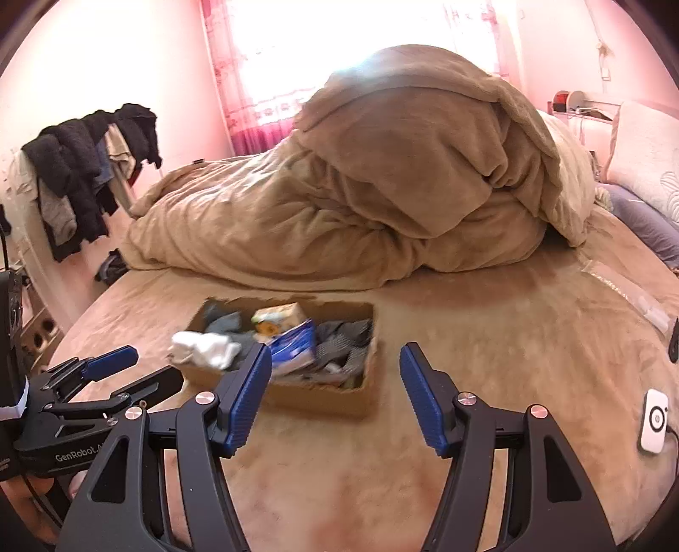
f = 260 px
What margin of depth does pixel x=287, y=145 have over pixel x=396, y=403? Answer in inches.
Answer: 13.3 inches
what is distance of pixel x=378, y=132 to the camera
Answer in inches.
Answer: 10.3 inches
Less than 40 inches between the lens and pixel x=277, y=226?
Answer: Yes
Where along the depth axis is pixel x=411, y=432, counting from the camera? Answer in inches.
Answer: 8.9 inches
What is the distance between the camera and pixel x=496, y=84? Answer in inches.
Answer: 7.8 inches
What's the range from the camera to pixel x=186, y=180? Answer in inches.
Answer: 30.6 inches
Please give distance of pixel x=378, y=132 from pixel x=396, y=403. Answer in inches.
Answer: 12.0 inches
